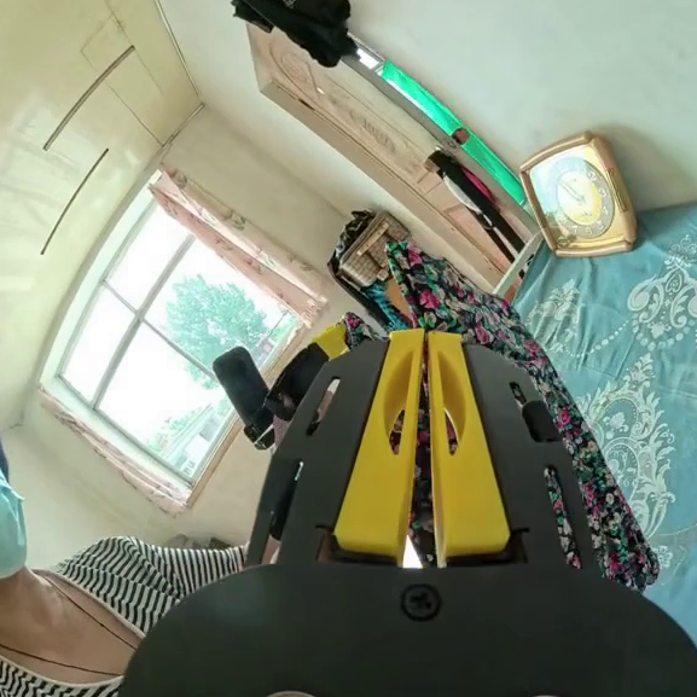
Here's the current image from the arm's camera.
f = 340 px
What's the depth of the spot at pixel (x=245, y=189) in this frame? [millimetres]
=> About 2754 millimetres from the camera.
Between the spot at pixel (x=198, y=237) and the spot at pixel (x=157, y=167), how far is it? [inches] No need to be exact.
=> Looks like 32 inches.
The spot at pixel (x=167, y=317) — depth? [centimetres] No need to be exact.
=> Roughly 305 centimetres.
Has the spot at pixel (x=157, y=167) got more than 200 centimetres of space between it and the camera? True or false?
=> true
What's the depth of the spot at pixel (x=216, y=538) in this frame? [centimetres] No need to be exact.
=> The depth is 322 centimetres.
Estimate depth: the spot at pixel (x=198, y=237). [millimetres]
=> It's roughly 2798 millimetres from the lens.
